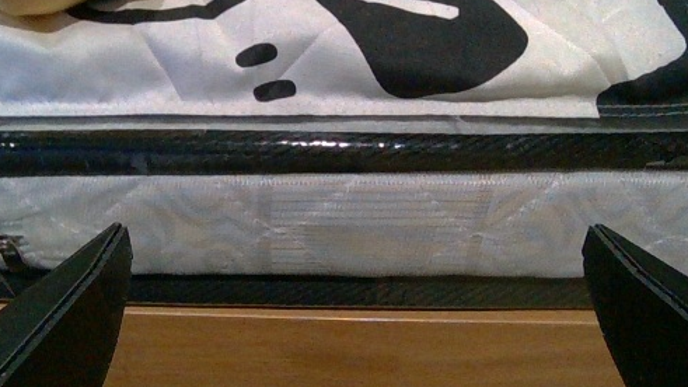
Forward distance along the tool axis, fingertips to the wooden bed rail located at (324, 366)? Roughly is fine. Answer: 7 centimetres.
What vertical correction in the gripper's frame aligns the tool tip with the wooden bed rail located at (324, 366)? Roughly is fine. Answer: Down: 13 centimetres.
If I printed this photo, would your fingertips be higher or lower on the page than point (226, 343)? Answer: Higher.
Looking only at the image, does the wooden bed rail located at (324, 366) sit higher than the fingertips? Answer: No.
